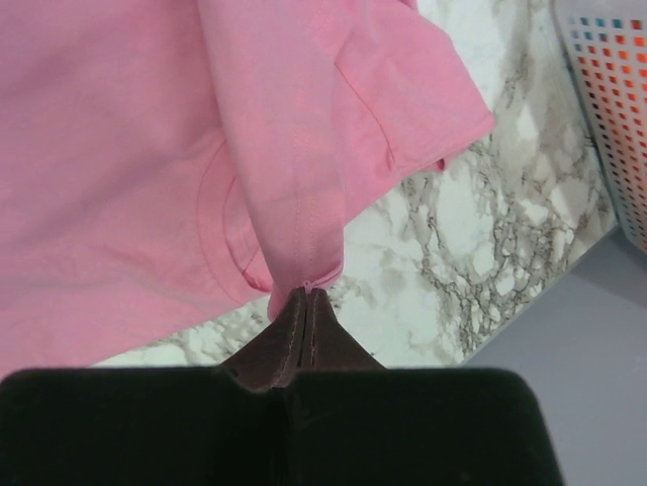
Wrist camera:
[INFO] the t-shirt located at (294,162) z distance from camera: 0.206 m
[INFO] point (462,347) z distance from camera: 0.387 m
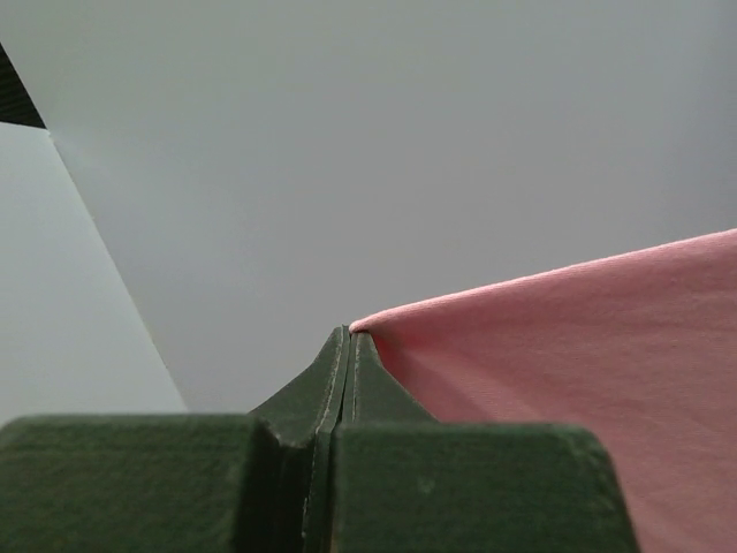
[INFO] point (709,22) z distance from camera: 0.759 m
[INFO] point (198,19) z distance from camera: 0.680 m
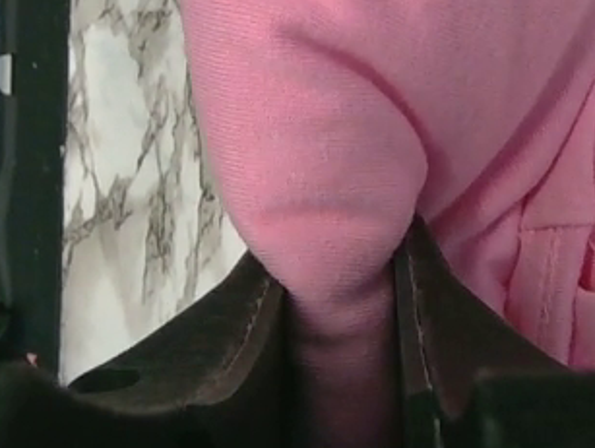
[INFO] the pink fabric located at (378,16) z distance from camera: 0.102 m
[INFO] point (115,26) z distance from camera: 0.255 m
